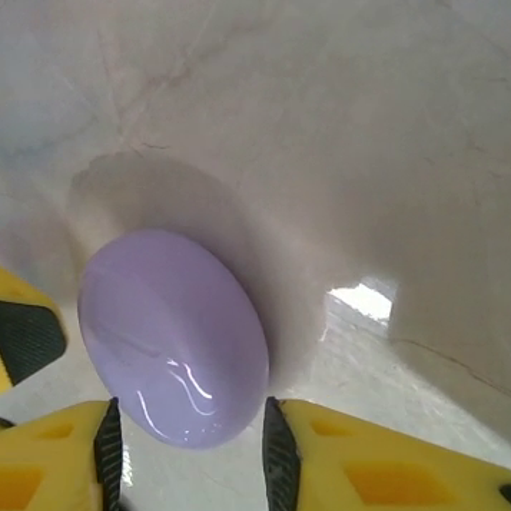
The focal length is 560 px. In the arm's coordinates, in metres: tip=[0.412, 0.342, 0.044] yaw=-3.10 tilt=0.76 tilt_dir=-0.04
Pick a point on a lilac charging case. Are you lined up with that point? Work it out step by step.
Lilac charging case: pixel (171, 328)
Where the gripper would land, going straight down: (263, 371)
Offset right in the image ≈ -0.016 m
Offset up in the image ≈ 0.007 m
Image right, in the arm's axes = (cos(yaw), sin(yaw)) = (cos(-3.10), sin(-3.10)) = (-0.999, -0.042)
Image up, in the arm's axes = (-sin(yaw), cos(yaw)) = (0.042, -0.999)
Move = offset right · image right + offset up · image up = -0.016 · (-0.999, -0.042) + 0.007 · (0.042, -0.999) = (0.016, -0.006) m
Target = tip + move = (0.412, 0.342) + (0.016, -0.006) = (0.428, 0.336) m
Length of the move = √(0.016² + (-0.006)²) = 0.017 m
Lined up (within 0.02 m)? 0.017 < 0.02, so yes
